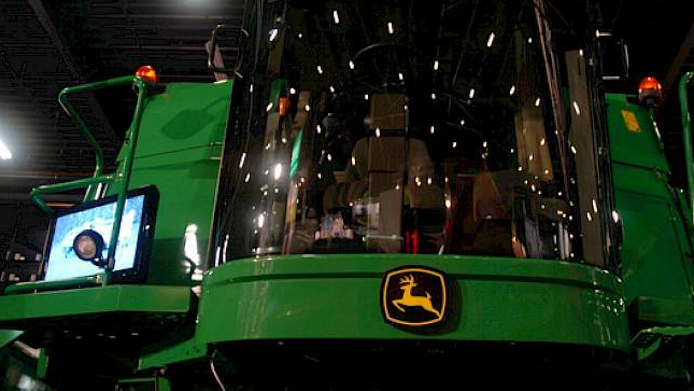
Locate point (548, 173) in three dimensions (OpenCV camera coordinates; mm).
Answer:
(852, -91, 2982)

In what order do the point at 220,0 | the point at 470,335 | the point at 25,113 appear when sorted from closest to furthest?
the point at 470,335 < the point at 220,0 < the point at 25,113

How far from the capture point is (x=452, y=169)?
2.98 meters

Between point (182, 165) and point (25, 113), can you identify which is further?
point (25, 113)

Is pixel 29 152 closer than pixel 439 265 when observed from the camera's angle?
No

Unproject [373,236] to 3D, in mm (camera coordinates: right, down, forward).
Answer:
(108, 159, 2808)

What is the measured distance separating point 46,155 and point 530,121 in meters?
18.6

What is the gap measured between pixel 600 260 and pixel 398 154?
3.14 feet

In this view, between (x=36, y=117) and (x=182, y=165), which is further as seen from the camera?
(x=36, y=117)

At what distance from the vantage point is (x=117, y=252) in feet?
12.1

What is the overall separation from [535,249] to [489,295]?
1.13ft

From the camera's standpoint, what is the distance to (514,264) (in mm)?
2602

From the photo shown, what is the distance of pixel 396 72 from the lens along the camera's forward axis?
3361 mm

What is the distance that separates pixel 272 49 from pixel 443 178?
1111mm

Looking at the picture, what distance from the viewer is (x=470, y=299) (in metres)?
2.55

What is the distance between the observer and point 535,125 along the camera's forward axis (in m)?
3.10

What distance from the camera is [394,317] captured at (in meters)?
2.54

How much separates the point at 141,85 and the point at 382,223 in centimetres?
181

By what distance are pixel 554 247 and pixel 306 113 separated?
1248 millimetres

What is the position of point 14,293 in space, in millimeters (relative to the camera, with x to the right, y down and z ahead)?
(-1656, 489, 3799)

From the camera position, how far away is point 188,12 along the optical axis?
12.9 meters

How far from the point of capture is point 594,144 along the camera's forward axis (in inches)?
125

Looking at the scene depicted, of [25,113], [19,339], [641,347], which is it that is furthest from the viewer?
[25,113]
